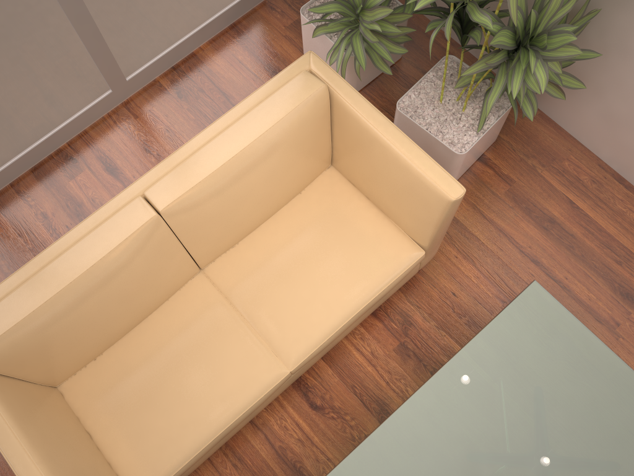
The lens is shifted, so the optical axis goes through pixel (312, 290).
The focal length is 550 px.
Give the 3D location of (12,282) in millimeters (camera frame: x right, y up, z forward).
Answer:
(-1057, 29, 1919)

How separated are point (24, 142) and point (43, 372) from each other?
1392mm

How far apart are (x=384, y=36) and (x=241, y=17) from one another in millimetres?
1098

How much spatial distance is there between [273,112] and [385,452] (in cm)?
130

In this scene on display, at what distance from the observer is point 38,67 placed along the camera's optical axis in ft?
8.41

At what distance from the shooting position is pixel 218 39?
3194 mm

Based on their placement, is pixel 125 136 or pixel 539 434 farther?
pixel 125 136

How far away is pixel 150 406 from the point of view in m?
2.14

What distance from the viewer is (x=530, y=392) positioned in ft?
6.45

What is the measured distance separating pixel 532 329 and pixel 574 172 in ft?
4.04

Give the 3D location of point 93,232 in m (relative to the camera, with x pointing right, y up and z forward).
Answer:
(-0.78, 0.21, 1.94)

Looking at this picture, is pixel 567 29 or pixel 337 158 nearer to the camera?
pixel 567 29

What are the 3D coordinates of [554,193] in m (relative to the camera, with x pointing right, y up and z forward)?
(1.24, 0.50, 2.81)

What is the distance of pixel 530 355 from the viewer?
2.01 meters

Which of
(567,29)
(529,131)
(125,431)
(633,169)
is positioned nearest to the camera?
(567,29)

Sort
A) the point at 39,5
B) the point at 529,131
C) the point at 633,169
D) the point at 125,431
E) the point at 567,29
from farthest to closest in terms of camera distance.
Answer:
the point at 529,131, the point at 633,169, the point at 39,5, the point at 125,431, the point at 567,29

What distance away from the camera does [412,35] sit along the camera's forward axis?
315 cm

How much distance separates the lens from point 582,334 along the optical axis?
2021 mm

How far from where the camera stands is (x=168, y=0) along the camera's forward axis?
2787 millimetres

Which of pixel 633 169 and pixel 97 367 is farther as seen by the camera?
pixel 633 169

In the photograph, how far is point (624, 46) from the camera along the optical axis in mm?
2330

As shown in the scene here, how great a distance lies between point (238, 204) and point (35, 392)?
1040 mm

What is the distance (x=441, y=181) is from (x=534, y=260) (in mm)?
997
